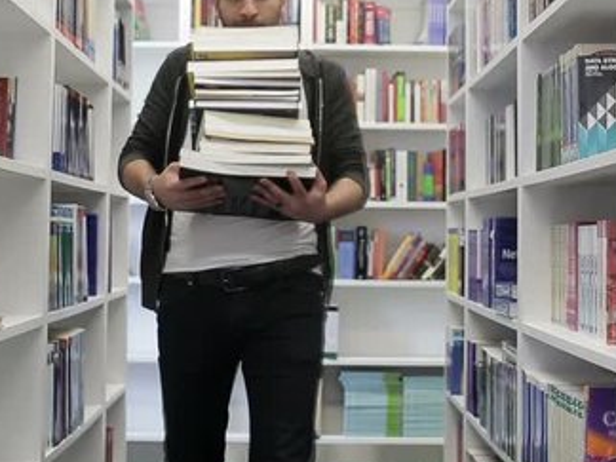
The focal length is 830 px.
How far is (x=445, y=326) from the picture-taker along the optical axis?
12.1 ft

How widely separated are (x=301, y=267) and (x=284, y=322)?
115 mm

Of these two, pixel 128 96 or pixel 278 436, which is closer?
pixel 278 436

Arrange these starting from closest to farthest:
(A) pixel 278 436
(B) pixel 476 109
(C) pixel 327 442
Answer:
(A) pixel 278 436
(B) pixel 476 109
(C) pixel 327 442

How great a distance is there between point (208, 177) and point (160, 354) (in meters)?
0.43

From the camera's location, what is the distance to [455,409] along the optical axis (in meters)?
3.25

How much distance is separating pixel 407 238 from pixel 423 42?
3.08 feet

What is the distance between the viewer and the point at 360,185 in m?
1.72

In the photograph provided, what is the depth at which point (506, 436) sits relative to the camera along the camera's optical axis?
2330 mm

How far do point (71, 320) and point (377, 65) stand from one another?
202cm

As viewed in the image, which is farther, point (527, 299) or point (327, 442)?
point (327, 442)

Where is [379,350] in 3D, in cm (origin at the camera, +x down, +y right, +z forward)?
(58, 35, 407)

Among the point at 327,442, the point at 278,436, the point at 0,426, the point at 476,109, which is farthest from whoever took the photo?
the point at 327,442

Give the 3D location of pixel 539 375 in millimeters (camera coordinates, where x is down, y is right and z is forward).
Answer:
(344, 551, 2010)

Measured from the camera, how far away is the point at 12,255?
2.10m

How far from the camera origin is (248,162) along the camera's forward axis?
1.54m

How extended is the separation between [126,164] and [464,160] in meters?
1.53

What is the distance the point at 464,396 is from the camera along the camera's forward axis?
2925 millimetres

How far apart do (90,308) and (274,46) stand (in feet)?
4.75

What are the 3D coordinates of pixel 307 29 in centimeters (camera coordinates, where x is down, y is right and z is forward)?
(-93, 0, 379)

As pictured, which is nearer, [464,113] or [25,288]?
[25,288]

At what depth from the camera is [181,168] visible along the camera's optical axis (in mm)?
1563

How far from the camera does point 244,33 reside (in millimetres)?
1558
